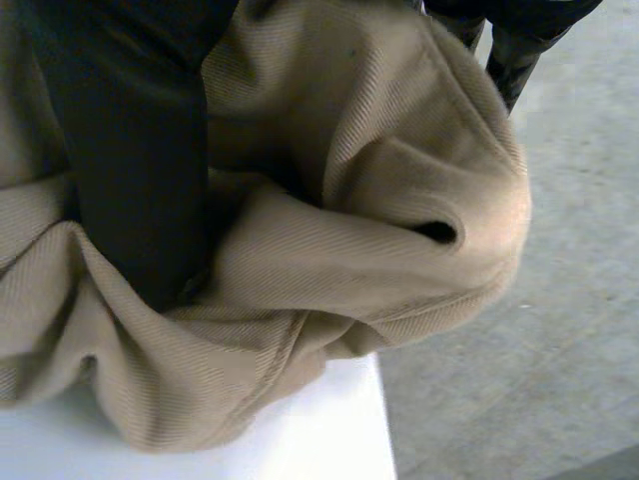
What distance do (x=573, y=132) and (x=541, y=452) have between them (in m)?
0.685

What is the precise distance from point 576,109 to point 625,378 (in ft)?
1.732

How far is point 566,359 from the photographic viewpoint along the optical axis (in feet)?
2.272

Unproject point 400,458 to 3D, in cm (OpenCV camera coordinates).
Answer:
(18.5, 48.4, 85.2)

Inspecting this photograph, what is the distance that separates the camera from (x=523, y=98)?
1.592ft

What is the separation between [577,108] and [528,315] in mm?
333

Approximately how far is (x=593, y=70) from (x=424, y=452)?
764 millimetres

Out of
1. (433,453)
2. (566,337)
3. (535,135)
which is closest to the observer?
(535,135)

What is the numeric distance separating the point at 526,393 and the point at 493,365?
0.105 m

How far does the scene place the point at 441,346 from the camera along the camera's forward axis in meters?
0.687

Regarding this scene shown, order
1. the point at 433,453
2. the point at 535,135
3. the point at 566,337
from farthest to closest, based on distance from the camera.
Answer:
the point at 433,453
the point at 566,337
the point at 535,135

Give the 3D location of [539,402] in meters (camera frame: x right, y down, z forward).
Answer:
(0.429, 0.318, 0.748)

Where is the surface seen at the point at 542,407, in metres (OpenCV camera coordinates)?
(0.440, 0.331, 0.755)

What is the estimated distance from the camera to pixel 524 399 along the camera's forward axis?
74.5 cm

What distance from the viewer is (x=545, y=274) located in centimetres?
60.8

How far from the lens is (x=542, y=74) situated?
471mm

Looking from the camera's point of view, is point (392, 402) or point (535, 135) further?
point (392, 402)

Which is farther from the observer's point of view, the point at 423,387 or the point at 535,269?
the point at 423,387

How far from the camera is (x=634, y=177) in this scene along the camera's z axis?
529 mm

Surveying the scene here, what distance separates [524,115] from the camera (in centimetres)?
49.5

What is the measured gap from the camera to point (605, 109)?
0.488 meters

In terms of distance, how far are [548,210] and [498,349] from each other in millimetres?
268

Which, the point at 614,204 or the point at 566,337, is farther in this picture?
the point at 566,337
